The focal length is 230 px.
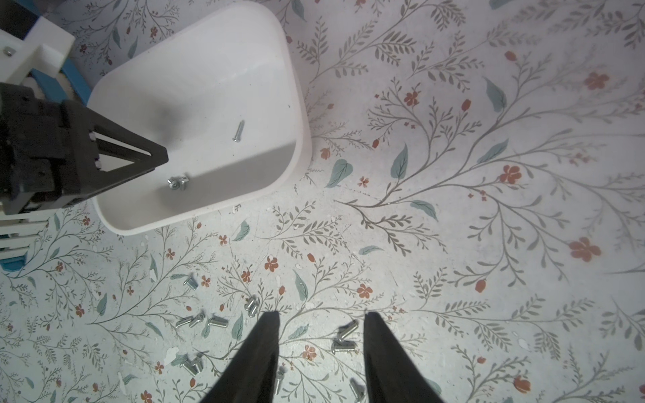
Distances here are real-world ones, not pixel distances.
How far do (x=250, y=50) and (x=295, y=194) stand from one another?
0.494 ft

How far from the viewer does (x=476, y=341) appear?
0.201 meters

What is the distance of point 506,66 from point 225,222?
320 mm

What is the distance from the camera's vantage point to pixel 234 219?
27.2cm

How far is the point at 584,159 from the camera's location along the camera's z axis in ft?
0.599

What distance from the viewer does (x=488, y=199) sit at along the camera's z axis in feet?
0.658

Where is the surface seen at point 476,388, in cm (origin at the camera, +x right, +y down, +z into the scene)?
(14.0, 15.8, 20.0)

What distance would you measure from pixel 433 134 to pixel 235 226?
0.234m

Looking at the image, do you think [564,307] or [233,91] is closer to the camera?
[564,307]

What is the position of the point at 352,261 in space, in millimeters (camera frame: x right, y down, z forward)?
(34, 62, 232)

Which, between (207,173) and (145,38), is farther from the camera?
(145,38)

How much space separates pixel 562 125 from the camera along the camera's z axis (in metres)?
0.187

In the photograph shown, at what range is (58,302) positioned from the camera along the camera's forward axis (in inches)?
14.11

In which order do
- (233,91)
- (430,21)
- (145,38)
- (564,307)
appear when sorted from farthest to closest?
(145,38), (233,91), (430,21), (564,307)

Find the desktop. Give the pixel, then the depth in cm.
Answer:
[489,208], 20.0 cm

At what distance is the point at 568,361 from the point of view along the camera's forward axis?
0.183 m

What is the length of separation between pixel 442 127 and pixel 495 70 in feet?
0.202

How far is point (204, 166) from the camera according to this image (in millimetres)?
282
